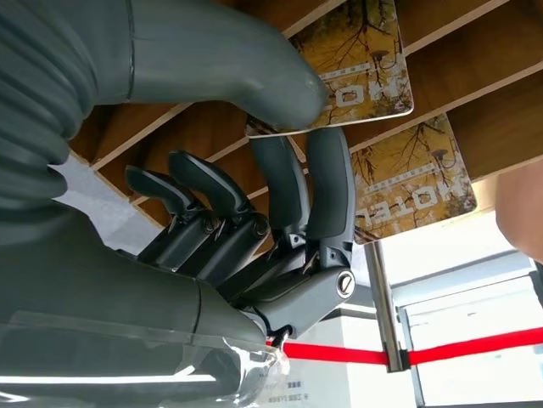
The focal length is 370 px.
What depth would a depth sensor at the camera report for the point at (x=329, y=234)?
About 13.5cm.
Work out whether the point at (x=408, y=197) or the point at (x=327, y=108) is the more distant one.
The point at (x=408, y=197).
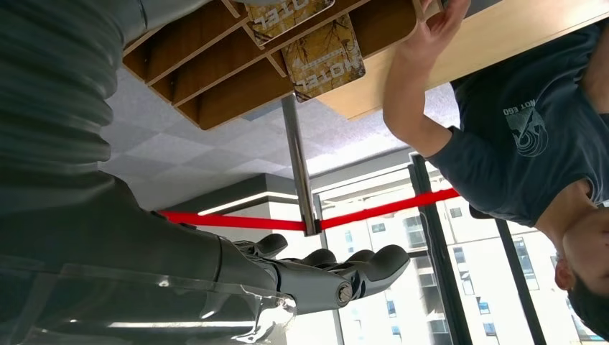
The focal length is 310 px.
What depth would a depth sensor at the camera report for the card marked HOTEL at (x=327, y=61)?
About 21.3cm.
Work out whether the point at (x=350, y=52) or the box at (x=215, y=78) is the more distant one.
The box at (x=215, y=78).
